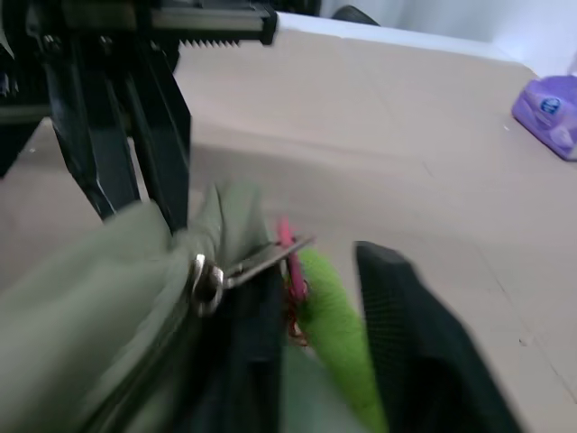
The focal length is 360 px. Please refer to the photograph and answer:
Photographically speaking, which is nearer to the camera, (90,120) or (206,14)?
(90,120)

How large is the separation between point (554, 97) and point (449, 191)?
0.25m

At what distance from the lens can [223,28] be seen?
0.12 meters

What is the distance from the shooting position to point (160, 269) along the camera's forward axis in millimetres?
68

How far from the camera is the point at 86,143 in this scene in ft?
0.30

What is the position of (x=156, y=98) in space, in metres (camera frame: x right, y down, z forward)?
(-0.039, -0.036, 0.109)

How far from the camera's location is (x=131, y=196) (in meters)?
0.09

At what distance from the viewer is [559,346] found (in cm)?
24.3

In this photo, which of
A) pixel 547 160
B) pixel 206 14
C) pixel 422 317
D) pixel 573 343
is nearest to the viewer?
pixel 422 317

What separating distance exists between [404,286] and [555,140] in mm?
510

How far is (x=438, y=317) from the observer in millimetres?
68

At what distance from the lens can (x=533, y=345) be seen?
0.24m

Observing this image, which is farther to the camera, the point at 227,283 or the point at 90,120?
the point at 90,120

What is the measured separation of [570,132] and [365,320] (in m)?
0.50

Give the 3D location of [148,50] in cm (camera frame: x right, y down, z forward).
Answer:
(-4.3, -5.3, 11.3)

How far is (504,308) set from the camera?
25.8 centimetres

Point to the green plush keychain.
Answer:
(333,316)

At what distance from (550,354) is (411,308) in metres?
0.24
